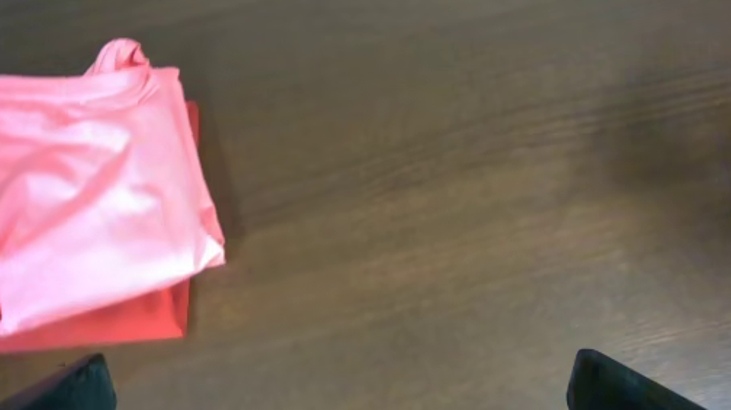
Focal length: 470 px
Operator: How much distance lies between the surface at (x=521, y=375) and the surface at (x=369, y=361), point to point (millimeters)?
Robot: Roughly 106 mm
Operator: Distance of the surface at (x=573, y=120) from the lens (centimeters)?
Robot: Roughly 42.0 cm
